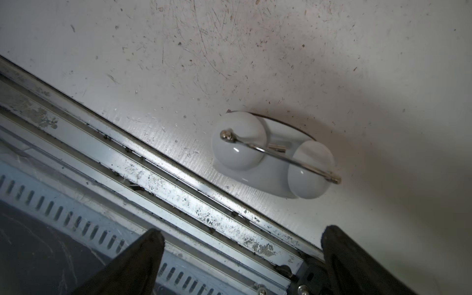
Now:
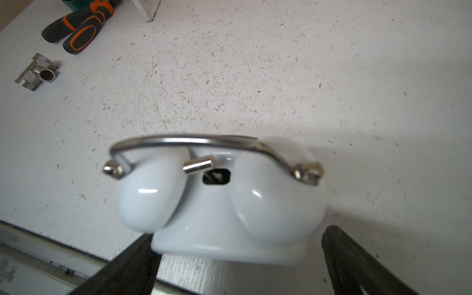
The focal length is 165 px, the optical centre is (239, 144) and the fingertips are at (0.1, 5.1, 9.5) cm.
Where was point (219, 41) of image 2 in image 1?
out of view
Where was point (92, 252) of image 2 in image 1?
[128, 130]
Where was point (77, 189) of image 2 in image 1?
[105, 68]
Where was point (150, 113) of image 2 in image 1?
[185, 10]
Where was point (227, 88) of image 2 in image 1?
[275, 23]
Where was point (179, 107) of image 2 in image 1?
[219, 20]
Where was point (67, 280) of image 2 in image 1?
[108, 143]
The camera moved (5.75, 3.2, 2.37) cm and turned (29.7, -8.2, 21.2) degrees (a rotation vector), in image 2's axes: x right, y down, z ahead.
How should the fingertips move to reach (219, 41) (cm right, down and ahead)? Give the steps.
In image 1: out of view, so can't triangulate
Depth by eye ≈ 25.0 cm
Right of the camera ≈ -3.1 cm
Down from the camera ≈ -14.5 cm
From the fingertips = (right, down, depth) - fingertips = (-3.1, -14.5, 25.0) - (0.1, 5.1, 9.5) = (-3.2, -19.6, 15.5) cm
Between the fingers? no
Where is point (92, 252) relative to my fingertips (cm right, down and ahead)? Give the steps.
In image 1: (128, 130)
Lens distortion: small
Without the rotation = (128, 130) rotated by (-29.7, 8.2, -21.2) degrees = (164, 258)
Disparity in x = 164 - 92 = 72 px
Pixels from centre = 164 - 239 = -75 px
Depth = (focal length × move right - pixels from centre × move ahead) / disparity = (165 × 5.75 - (-75) × 2.37) / 72 = (948.75 - (-177.75)) / 72 = 1126.5 / 72 = 15.6 cm
Right of the camera ≈ -14.0 cm
Down from the camera ≈ 9.5 cm
From the fingertips = (right, down, depth) - fingertips = (-14.0, 9.5, 15.6) - (0.1, 5.1, 9.5) = (-14.1, 4.4, 6.1) cm
Between the fingers? no
